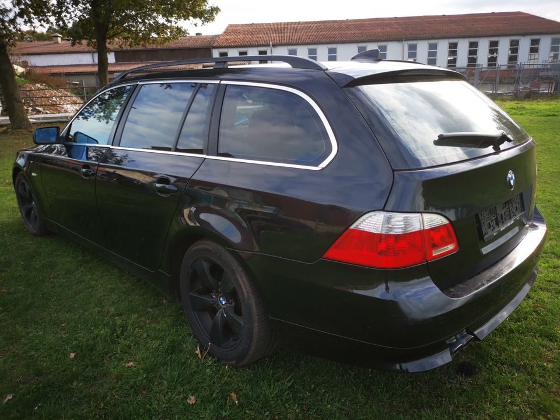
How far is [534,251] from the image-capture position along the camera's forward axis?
252 centimetres

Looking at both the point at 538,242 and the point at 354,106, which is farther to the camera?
the point at 538,242

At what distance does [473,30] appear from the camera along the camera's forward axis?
1681 inches

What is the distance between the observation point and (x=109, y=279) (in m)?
3.88

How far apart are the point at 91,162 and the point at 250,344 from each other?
2.05m

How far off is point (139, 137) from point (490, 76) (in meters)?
31.4

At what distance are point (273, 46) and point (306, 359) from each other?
43.3 metres

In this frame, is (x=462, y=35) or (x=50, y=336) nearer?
(x=50, y=336)

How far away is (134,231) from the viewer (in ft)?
10.3

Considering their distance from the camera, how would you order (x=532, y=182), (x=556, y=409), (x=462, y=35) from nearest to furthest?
(x=556, y=409) → (x=532, y=182) → (x=462, y=35)

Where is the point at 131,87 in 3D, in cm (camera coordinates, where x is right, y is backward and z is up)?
(-117, -345, 97)

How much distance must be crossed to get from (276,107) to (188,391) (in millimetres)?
1657

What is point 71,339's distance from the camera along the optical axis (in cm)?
297

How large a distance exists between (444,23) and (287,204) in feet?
163

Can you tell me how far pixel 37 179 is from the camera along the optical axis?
444cm

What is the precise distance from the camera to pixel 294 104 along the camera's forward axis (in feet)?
7.50

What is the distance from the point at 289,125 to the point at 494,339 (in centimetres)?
191

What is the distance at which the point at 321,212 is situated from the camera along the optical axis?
1.99 m

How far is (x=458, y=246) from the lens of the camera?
6.57ft

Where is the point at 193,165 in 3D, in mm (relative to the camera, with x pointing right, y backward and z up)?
(-522, -2641, 265)

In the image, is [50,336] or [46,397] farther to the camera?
[50,336]

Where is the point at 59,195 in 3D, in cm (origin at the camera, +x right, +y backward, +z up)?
(-206, -408, 13)

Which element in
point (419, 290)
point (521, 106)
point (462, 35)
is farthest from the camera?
point (462, 35)
